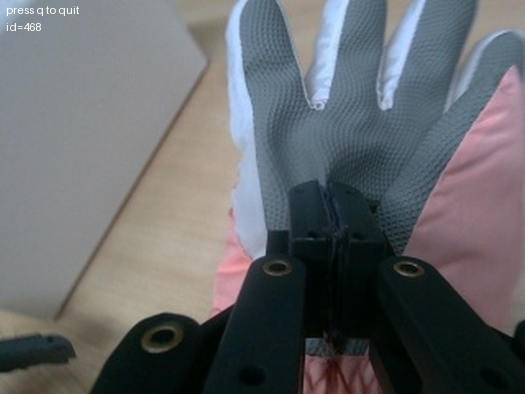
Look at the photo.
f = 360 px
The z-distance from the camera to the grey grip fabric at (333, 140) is 13.0 cm.
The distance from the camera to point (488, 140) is 10.5 cm.
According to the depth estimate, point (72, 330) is 26.9 cm from the camera.
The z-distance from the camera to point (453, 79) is 14.0 cm.
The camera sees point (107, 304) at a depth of 26.9 cm.
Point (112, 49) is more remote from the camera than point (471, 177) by 18.5 cm.
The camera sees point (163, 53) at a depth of 33.0 cm.
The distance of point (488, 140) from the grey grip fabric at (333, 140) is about 5.0 cm.
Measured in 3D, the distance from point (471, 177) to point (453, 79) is 5.7 cm.
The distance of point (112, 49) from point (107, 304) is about 19.7 cm.
